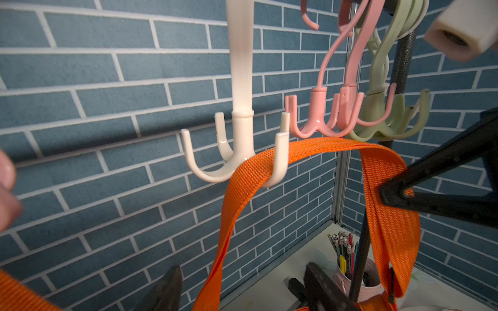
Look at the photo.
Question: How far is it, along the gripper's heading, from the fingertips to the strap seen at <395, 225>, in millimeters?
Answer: About 48 millimeters.

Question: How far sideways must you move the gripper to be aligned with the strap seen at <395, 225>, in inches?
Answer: 5.0 inches to the right or so.

